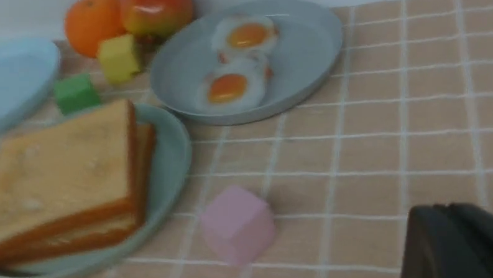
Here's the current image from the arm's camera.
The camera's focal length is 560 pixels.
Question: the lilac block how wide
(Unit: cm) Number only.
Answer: 4.6

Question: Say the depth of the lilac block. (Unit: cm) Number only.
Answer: 35.6

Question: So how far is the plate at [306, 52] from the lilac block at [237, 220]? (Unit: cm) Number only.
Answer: 22.6

